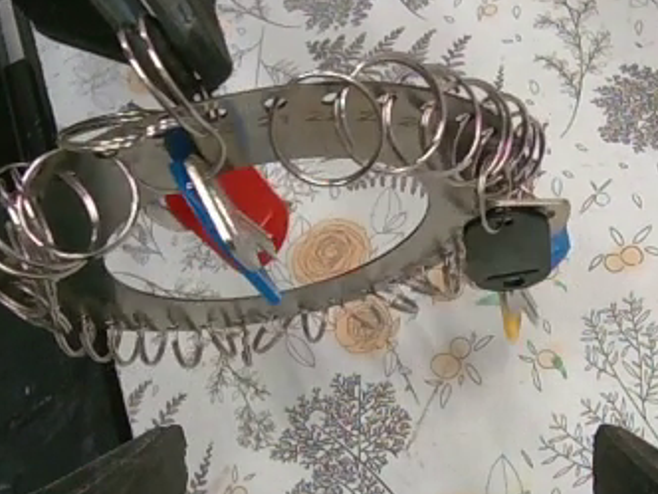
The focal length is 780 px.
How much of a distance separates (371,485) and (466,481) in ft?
0.126

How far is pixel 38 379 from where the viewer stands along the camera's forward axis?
1.252 ft

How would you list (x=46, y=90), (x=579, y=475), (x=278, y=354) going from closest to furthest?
(x=579, y=475)
(x=278, y=354)
(x=46, y=90)

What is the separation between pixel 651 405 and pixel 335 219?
0.549ft

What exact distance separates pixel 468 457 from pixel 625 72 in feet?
0.657

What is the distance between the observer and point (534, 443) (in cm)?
29.3

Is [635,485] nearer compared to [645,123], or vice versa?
[635,485]

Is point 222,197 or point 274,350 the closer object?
point 222,197

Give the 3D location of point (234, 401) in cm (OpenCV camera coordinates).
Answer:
(-4.1, 6.8, 34.2)

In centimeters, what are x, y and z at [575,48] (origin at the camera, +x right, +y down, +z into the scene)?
(12.1, -9.7, 38.7)

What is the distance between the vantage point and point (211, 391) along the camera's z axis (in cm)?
34.8

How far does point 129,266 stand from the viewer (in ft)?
1.309

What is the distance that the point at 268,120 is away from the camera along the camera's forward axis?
15.3cm

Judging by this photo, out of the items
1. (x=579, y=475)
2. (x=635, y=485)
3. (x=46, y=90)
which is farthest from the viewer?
(x=46, y=90)

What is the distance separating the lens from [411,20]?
42.9 cm

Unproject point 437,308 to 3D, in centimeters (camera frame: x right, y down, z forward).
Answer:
(4.7, 2.7, 33.6)

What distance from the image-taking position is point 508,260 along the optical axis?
0.687 ft

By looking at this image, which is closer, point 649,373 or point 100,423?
point 649,373

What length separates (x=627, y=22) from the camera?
38.6cm

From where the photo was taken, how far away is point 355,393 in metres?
0.327

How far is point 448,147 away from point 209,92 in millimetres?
50

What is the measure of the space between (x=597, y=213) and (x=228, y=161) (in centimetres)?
22.7

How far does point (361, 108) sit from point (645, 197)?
22.2cm
